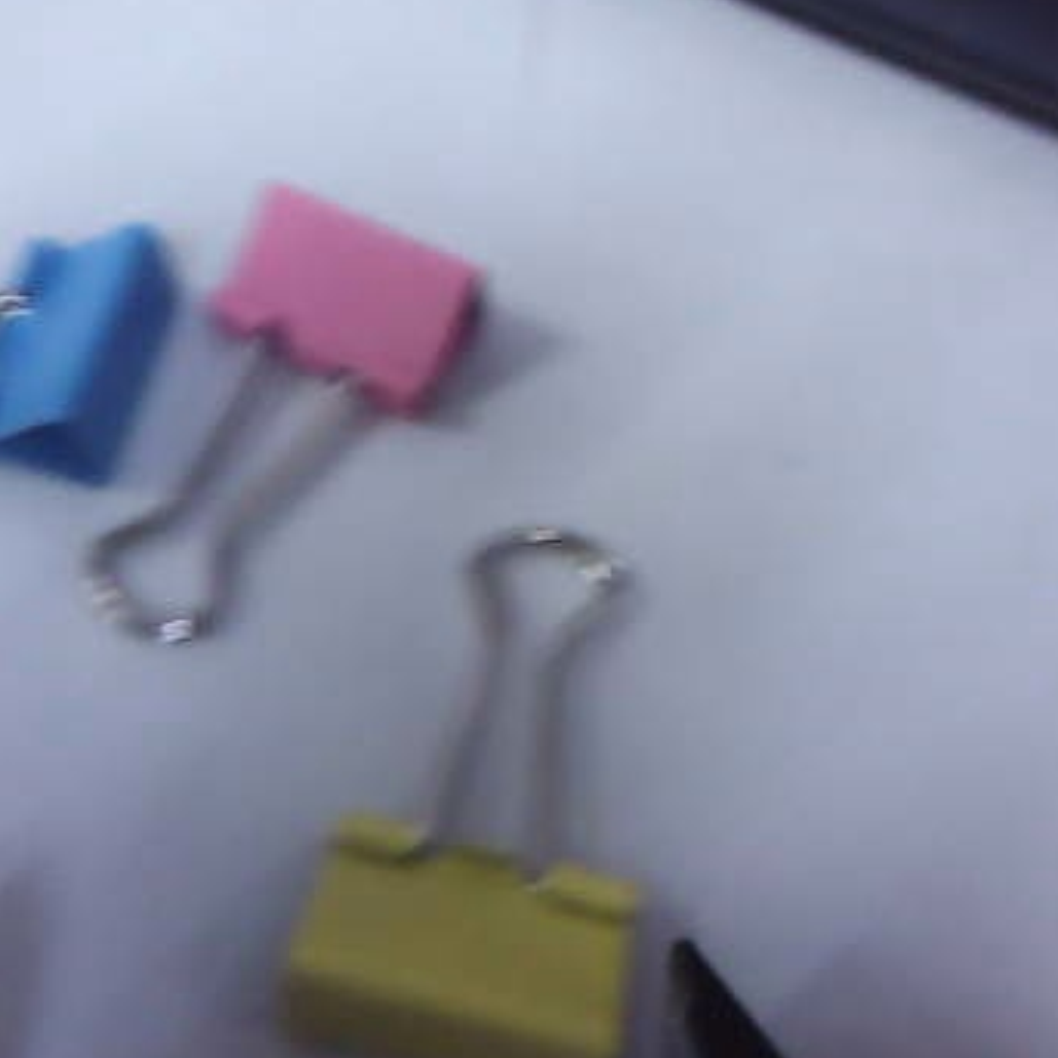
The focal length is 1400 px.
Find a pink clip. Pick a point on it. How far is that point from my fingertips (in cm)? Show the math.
Where the fingertips would meet: pixel (325, 967), depth ≈ 9.6 cm
Pink clip: pixel (353, 297), depth ≈ 14.4 cm
Ahead = object depth − fingertip depth = 14.4 − 9.6 = 4.8 cm
Right of the fingertips ≈ -0.2 cm
Down from the fingertips ≈ -5.0 cm
Distance = √(ahead² + right² + down²) = √(4.8² + (-0.2)² + (-5.0)²) = 6.9 cm
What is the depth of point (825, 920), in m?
0.118
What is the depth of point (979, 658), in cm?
13.2
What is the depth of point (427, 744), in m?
0.125
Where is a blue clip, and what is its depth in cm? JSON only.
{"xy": [69, 340], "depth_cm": 13.8}
